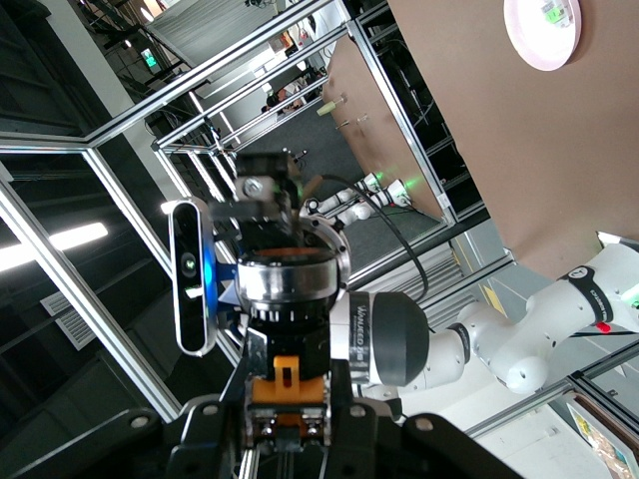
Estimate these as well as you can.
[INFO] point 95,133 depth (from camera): 133.6 centimetres
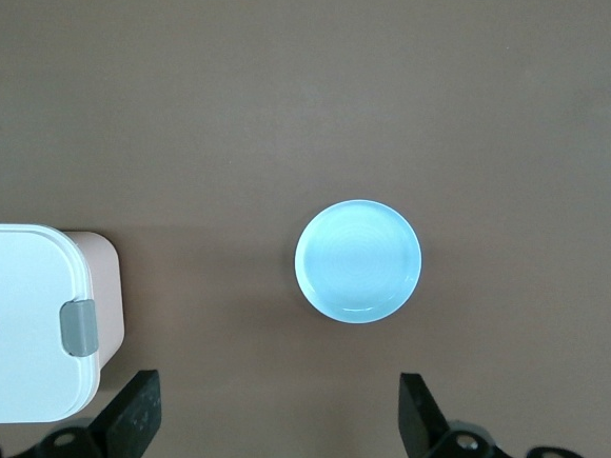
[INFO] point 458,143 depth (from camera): 60.0 centimetres
